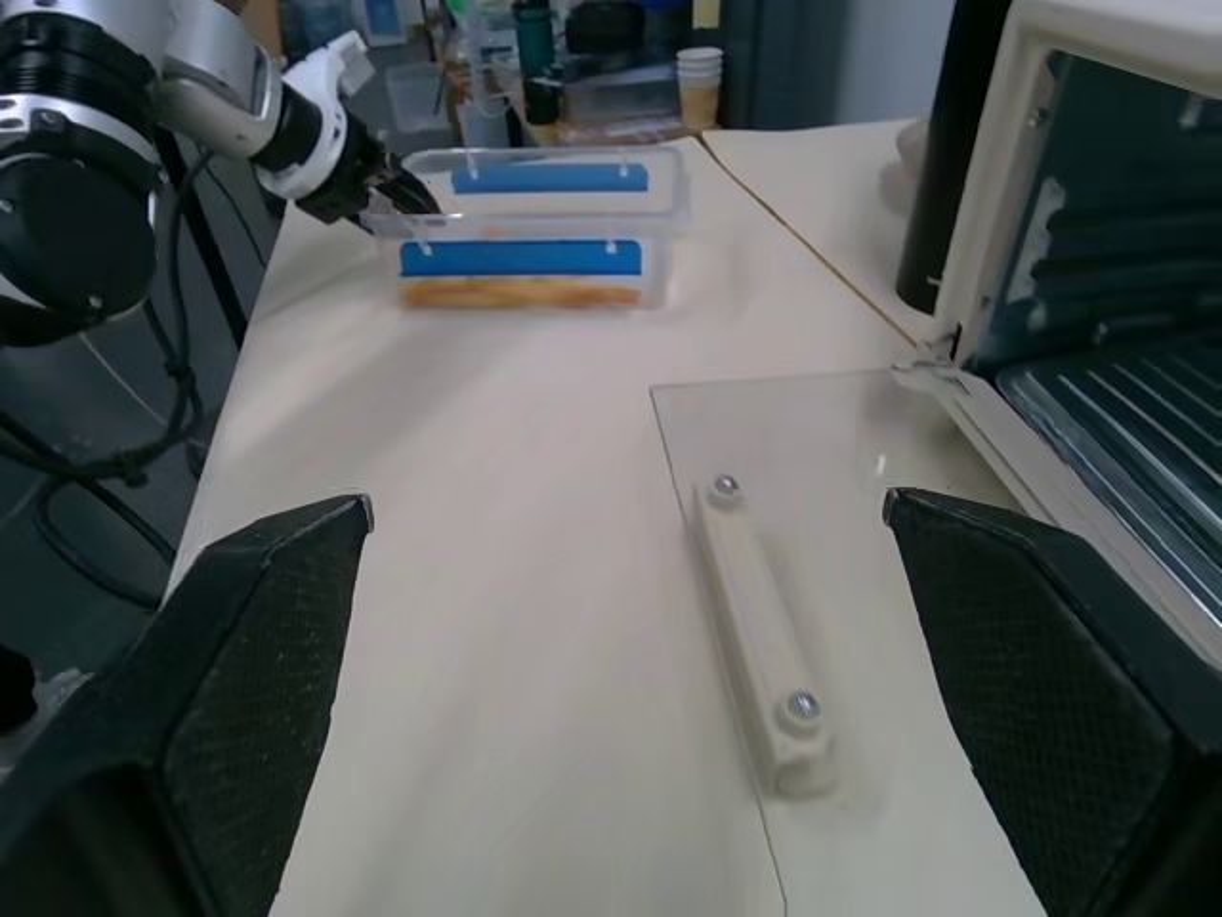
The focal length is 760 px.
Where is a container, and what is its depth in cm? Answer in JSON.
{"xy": [569, 230], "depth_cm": 45.2}
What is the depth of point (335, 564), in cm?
8.9
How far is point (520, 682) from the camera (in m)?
0.27
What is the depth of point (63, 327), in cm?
28.7
